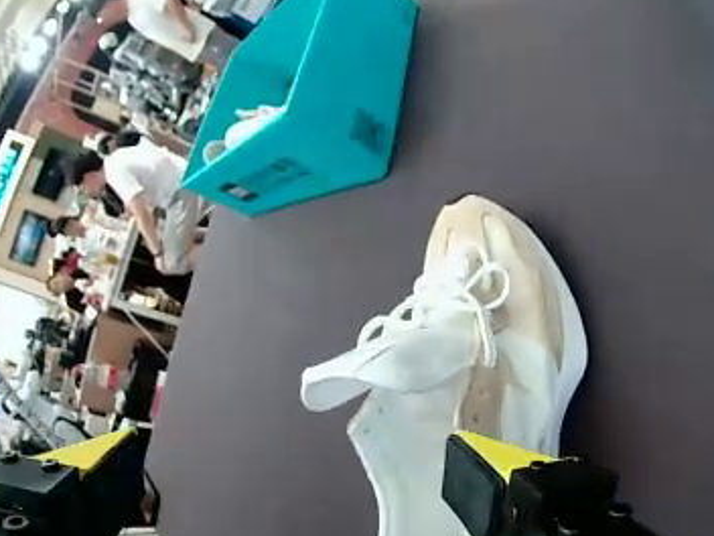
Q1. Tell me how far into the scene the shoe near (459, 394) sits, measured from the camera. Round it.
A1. I'd say 19 cm.

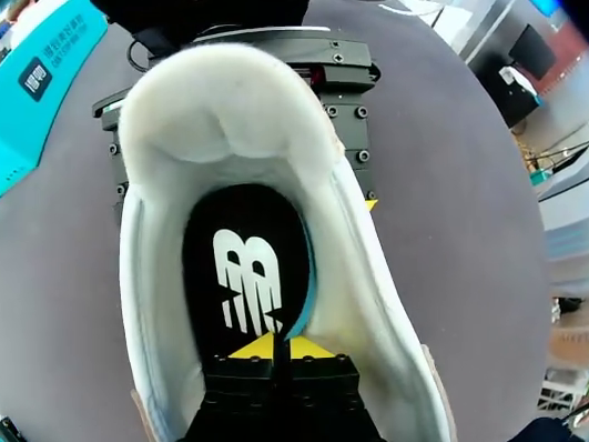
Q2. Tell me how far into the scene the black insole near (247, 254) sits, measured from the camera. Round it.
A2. I'd say 10 cm.

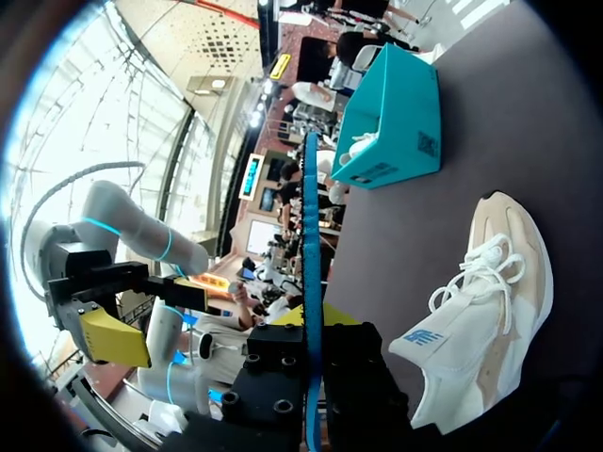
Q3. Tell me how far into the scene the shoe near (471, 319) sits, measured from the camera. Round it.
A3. I'd say 9 cm.

